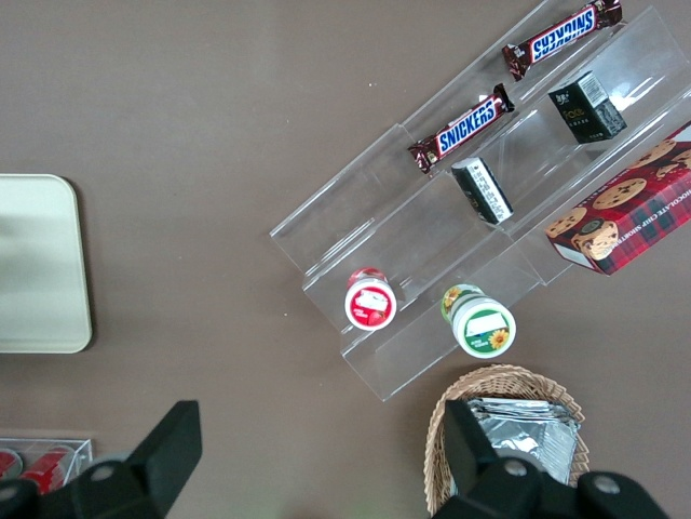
Is the spot at <299, 497> farther from the camera than the spot at <577, 122>, or is it the other way around? Tell me briefly.
The spot at <299, 497>.
Please determine how far apart the spot at <532, 80> and the spot at <577, 122> are. Report lengths in mm. Tell me briefly.
Around 120 mm, point to point.
Depth reading at the spot at <532, 80>? Report lengths in mm. Answer in a sentence.
The camera is 546 mm from the spot at <532, 80>.
Please report the distance between the lens and the spot at <232, 369>. Report lengths in mm. Tell me briefly.
636 mm.
How much distance separates the camera from the spot at <482, 108>? Report lengths in mm. Answer in a sentence.
That's 496 mm.
Which one's nearer, the spot at <248, 242> or the spot at <504, 208>? Answer in a sentence.
The spot at <504, 208> is closer to the camera.
